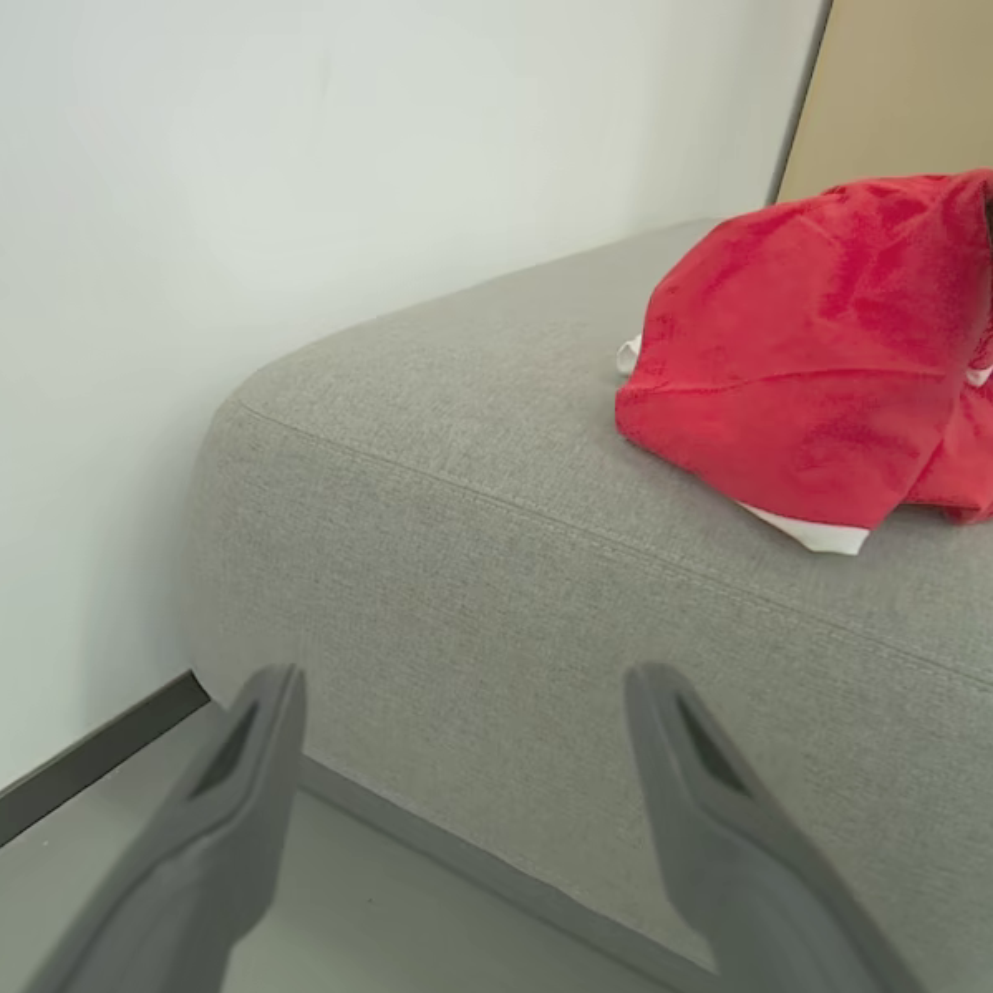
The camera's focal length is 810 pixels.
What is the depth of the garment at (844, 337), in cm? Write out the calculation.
Actual size ≈ 14.4 cm
Endpoints: (812, 197), (886, 515)
Size in pixels = sqrt((886 - 812)^2 + (515 - 197)^2) = 326 px
Depth = focal length * actual size / size in pixels = 810 * 14.4 / 326 = 35.8 cm
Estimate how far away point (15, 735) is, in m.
0.578
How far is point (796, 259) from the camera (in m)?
0.354
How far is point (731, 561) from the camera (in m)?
0.383
